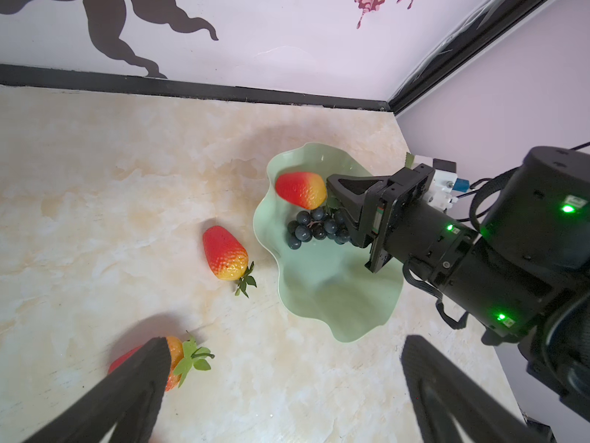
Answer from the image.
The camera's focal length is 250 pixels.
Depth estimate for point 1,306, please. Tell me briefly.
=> 0.181 m or so.
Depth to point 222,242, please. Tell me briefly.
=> Approximately 0.261 m.
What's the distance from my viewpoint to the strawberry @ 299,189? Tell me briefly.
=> Roughly 0.288 m.
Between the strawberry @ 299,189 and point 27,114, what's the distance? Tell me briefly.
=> About 0.274 m apart.
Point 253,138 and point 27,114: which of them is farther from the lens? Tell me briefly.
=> Farther: point 253,138
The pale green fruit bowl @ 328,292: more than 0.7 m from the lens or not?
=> nope
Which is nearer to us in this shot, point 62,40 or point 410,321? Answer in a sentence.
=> Pretty sure it's point 62,40.
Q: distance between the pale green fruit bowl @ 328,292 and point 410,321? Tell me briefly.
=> Estimated: 0.180 m.
